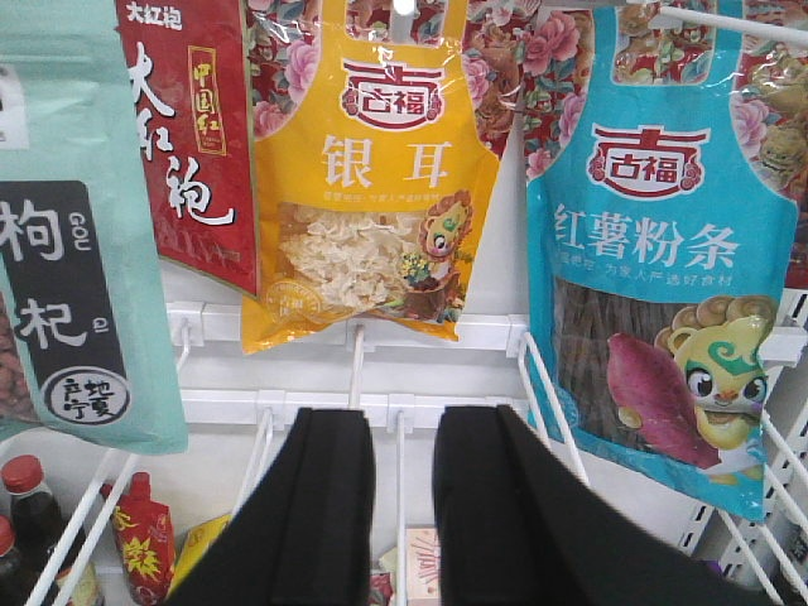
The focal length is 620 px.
Query: Does a 260mm opening suffice to grasp the blue pouch at <660, 236> across its width? Reply YES or NO.
Result: YES
Query: How far back from the lens is the yellow pouch at <376, 176>?
Result: 413mm
Query: Guess how far the teal pouch at <89, 371> is from the lens.
Result: 237mm
Query: How long is the blue pouch at <660, 236> please?
Result: 333mm
Query: Which one is more in the foreground, the blue pouch at <660, 236> or the red pouch at <142, 520>?
Result: The blue pouch
